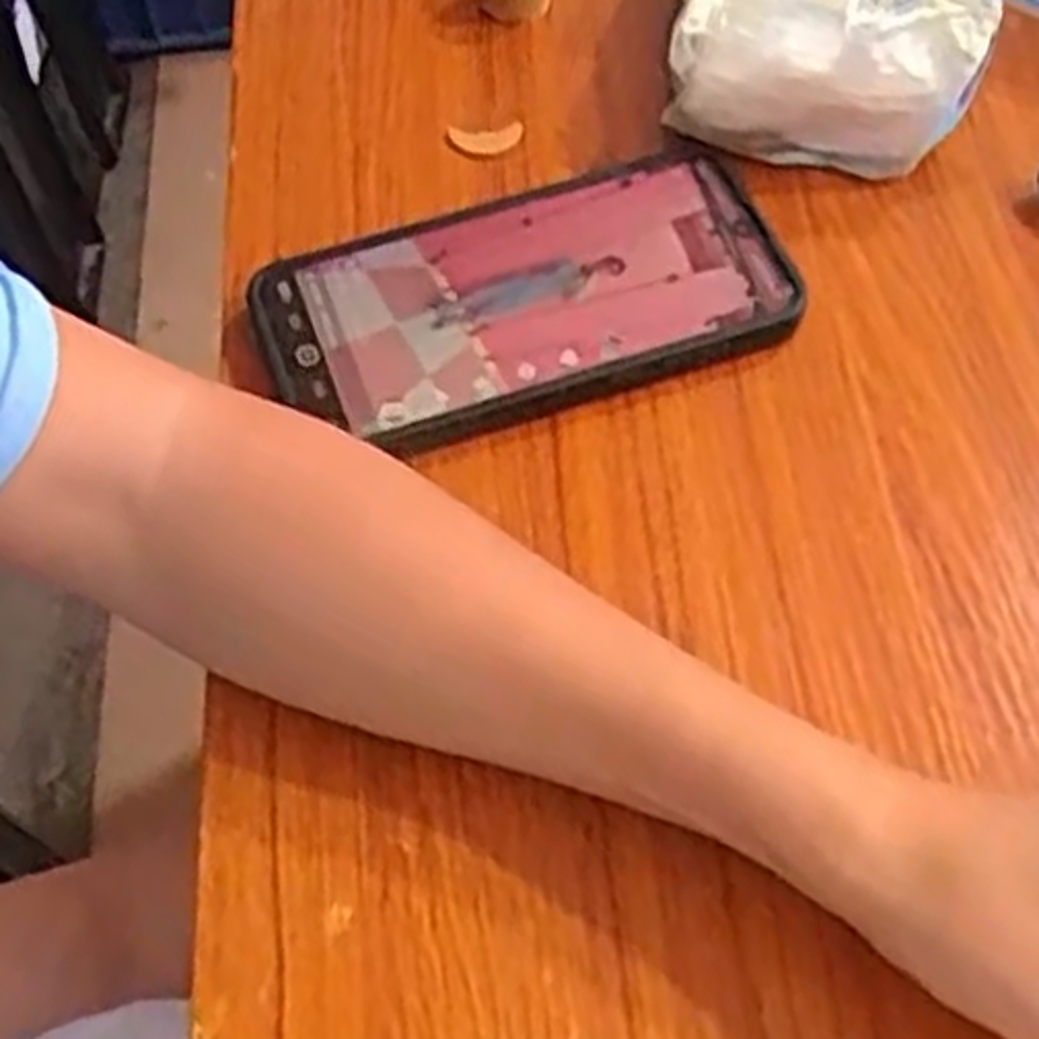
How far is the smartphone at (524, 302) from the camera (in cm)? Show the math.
Edge pixels: (266, 380), (775, 238)
Actual span across the view ≈ 16.5 cm
Span in the image = √((775 − 266)² + (380 − 238)²) = 528 px
Focal length ≈ 1430 px
Depth = focal length × actual span / span in the image = 1430 × 16.5 / 528 = 44.7 cm
